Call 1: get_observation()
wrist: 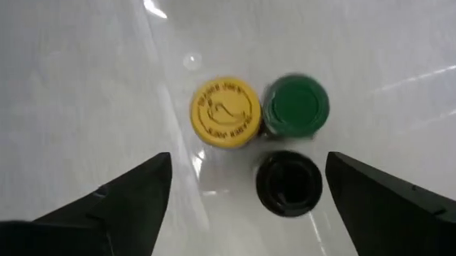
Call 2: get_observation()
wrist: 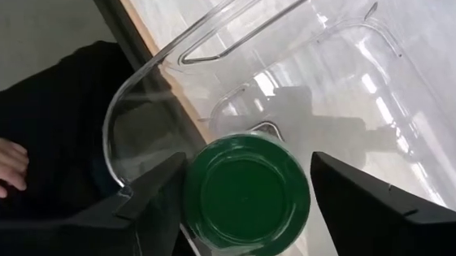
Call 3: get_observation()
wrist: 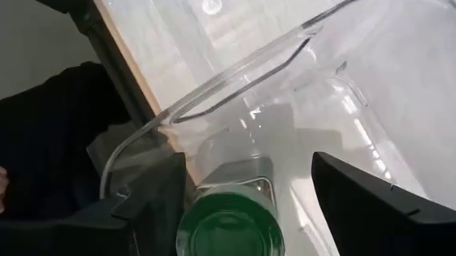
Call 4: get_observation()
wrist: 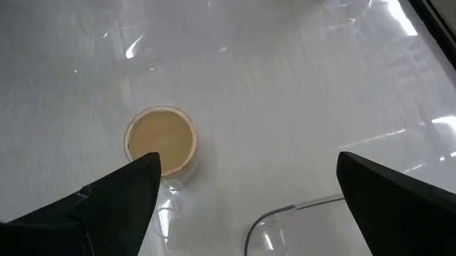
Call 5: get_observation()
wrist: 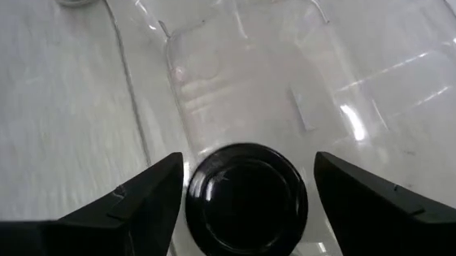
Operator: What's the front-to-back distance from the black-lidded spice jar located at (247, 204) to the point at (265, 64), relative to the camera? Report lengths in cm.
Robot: 12.1 cm.
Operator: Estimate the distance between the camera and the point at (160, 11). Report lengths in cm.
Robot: 23.9 cm.
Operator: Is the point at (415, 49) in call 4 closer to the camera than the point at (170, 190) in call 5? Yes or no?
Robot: No.
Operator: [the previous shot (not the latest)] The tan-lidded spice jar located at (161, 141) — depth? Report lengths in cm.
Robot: 21.6 cm.
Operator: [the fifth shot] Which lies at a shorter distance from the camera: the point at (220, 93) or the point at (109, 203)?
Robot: The point at (109, 203).
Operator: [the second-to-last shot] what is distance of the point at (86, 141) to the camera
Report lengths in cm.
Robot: 32.0 cm.
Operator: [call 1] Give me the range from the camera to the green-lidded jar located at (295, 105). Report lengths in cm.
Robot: 17.9 cm.
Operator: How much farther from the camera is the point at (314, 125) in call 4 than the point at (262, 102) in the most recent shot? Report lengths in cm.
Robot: 13.0 cm.
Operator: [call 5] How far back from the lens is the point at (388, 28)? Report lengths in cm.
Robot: 22.3 cm.
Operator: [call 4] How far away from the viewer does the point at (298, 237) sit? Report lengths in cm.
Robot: 30.0 cm.
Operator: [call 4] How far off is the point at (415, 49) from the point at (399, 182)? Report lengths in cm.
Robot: 42.3 cm.
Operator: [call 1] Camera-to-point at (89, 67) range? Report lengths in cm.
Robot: 30.6 cm.
